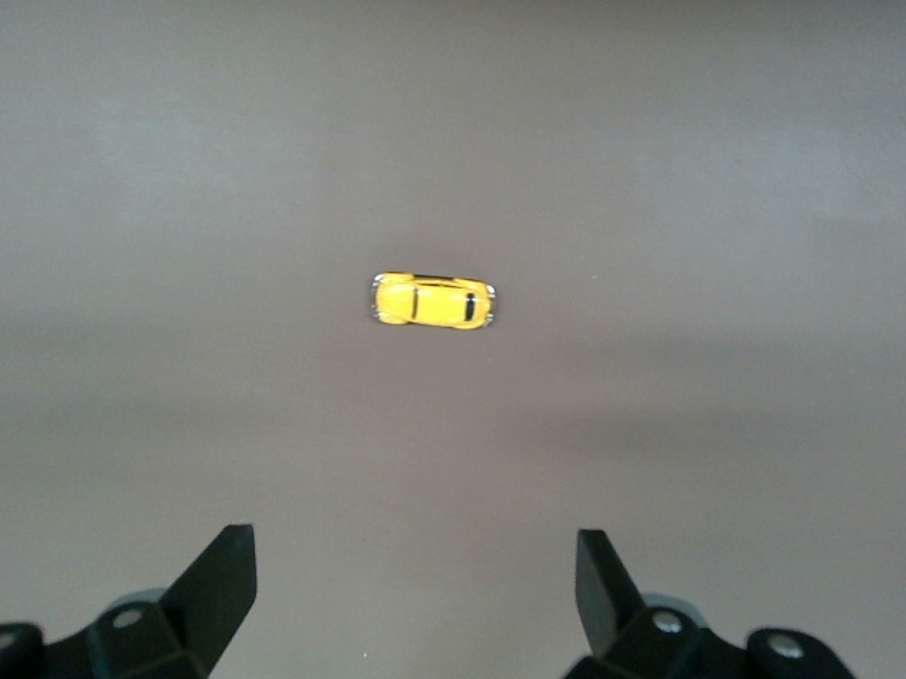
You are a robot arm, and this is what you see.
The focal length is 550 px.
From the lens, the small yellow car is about 50cm away.
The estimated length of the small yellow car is 11cm.
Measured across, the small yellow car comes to 5cm.
